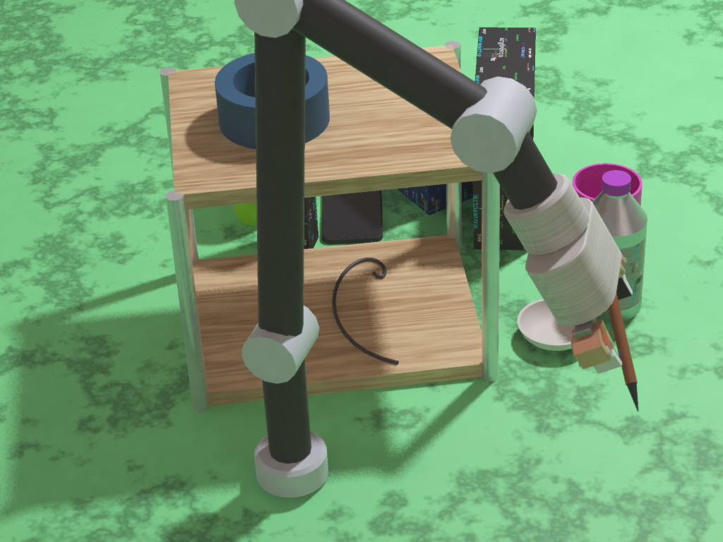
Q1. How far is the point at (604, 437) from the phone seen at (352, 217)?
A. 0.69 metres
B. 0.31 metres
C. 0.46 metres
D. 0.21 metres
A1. C

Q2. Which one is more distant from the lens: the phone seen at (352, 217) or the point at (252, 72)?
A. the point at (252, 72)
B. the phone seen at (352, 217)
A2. B

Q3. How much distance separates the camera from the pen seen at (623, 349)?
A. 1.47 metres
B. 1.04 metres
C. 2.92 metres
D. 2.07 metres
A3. A

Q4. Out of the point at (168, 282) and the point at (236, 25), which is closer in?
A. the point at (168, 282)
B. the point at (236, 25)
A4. A

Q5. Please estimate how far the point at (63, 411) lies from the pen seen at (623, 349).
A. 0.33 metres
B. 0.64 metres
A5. B

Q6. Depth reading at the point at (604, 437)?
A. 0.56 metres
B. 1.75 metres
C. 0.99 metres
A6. B

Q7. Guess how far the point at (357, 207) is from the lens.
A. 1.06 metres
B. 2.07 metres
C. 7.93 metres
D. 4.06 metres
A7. B

